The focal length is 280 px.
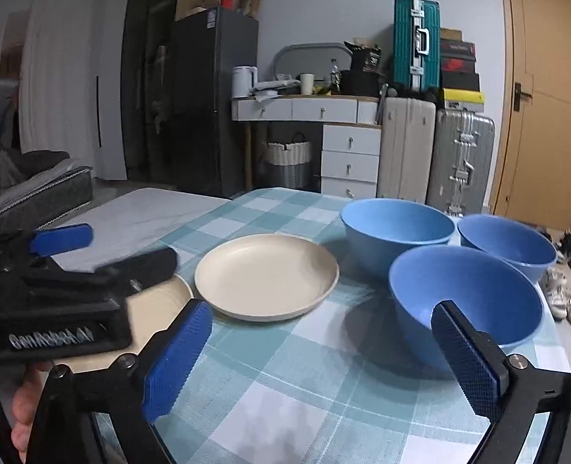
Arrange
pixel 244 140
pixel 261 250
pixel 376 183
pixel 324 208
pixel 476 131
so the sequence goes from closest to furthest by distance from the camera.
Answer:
pixel 261 250 < pixel 324 208 < pixel 476 131 < pixel 376 183 < pixel 244 140

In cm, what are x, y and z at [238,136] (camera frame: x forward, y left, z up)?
(199.1, 36.7, 71.2)

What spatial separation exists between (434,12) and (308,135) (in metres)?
1.311

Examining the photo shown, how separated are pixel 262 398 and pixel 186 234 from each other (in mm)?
384

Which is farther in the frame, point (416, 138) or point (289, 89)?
point (289, 89)

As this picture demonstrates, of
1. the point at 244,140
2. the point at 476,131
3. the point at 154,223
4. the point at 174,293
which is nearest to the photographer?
the point at 174,293

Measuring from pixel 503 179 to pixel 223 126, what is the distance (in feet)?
6.857

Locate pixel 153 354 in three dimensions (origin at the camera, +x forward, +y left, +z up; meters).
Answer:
(0.074, 0.042, -0.038)

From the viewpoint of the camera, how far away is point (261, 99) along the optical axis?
1.592 metres

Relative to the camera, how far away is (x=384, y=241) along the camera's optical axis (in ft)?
1.016

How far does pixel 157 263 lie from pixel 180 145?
2.148 m

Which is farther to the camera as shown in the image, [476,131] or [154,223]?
[476,131]

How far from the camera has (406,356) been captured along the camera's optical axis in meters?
0.257

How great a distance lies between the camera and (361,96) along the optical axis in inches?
55.63

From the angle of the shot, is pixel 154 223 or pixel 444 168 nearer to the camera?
pixel 154 223

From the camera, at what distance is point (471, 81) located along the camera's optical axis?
1.167 m

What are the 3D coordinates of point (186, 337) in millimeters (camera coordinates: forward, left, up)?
(90, 36, -37)

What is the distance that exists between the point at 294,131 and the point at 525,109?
1817mm

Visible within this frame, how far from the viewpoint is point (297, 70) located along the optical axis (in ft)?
6.009

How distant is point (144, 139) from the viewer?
223.8cm

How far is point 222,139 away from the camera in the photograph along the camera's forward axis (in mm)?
1860

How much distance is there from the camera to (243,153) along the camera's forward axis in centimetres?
208.4

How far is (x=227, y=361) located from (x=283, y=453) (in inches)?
4.57
